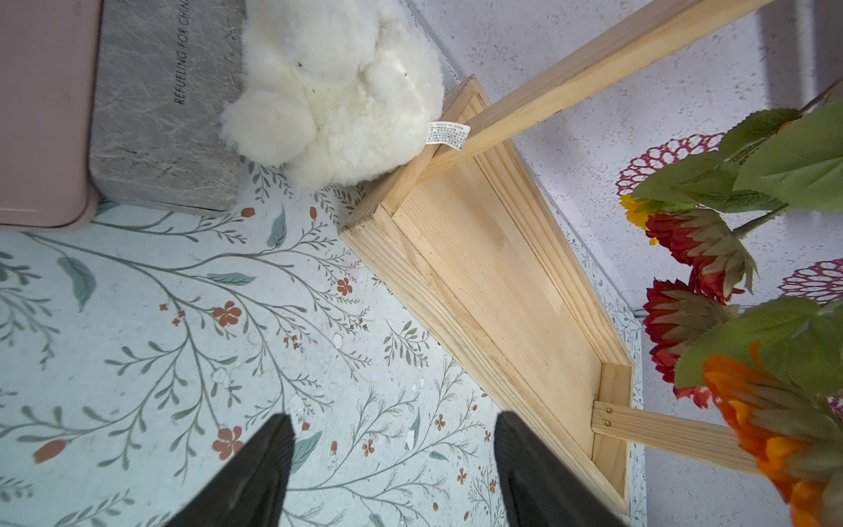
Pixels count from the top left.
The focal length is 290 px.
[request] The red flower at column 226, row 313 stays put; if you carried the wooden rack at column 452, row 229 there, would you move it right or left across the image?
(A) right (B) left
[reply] (B)
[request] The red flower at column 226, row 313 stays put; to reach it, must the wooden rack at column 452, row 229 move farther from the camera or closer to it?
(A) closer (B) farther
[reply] (A)
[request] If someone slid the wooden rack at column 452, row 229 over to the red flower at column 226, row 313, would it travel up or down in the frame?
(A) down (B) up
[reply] (A)
